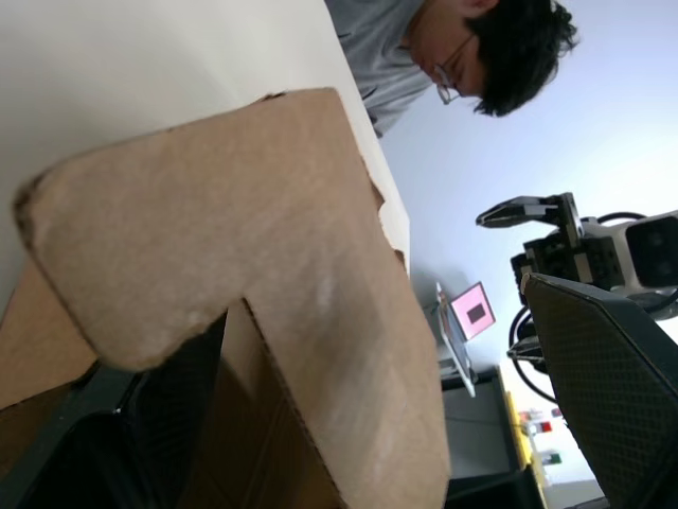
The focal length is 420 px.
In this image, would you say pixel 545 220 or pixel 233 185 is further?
pixel 545 220

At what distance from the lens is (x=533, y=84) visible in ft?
2.666

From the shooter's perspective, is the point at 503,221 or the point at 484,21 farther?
the point at 484,21

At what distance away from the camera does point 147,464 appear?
0.206 feet

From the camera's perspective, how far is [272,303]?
6.6 centimetres

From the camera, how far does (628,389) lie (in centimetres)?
6.3

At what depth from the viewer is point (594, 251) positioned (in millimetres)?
261

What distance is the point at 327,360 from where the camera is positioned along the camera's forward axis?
0.242 feet

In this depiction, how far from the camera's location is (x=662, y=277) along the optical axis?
0.793 ft

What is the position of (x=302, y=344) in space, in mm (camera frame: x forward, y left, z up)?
(70, 6, -15)

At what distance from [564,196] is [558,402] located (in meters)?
0.226

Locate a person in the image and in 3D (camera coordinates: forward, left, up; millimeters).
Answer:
(466, 54), at (832, -255, 399)

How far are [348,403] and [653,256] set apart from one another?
0.247m

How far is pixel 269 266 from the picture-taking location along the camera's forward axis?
0.215 ft

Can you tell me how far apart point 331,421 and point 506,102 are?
35.29 inches

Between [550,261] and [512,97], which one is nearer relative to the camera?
[550,261]

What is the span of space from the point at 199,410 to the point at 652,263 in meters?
0.269

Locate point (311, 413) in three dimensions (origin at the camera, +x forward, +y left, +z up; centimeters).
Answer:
(6.9, 0.5, -2.7)
